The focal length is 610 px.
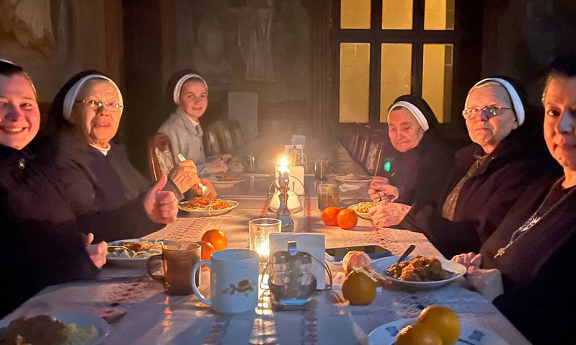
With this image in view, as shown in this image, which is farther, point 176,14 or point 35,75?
point 176,14

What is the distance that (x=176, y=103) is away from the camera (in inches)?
193

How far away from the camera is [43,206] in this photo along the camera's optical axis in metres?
2.05

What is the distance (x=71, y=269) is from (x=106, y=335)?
22.8 inches

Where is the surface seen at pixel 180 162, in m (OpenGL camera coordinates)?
(-0.54, 0.05, -3.09)

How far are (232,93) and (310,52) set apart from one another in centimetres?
106

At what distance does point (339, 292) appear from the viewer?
5.43 feet

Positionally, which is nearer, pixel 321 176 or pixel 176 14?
pixel 321 176

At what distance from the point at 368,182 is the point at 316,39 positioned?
12.6ft

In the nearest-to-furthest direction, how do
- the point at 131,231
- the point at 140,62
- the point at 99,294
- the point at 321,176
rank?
1. the point at 99,294
2. the point at 131,231
3. the point at 321,176
4. the point at 140,62

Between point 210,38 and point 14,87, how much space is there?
209 inches

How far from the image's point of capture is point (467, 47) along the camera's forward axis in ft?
24.9

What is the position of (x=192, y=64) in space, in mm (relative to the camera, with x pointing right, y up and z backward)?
(-1130, 1287, -7231)

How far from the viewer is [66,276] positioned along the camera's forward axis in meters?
1.78

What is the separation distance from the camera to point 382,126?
7.70 meters

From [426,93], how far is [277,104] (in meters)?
2.06

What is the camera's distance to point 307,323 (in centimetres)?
141

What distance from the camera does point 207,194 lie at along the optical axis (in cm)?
322

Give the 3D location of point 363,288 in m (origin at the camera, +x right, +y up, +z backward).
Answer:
(0.19, -0.29, -1.53)

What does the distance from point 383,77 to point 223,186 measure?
15.5 feet

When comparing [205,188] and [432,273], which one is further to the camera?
[205,188]

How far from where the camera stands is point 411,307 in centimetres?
153

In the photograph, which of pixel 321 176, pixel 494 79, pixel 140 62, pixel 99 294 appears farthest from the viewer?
pixel 140 62
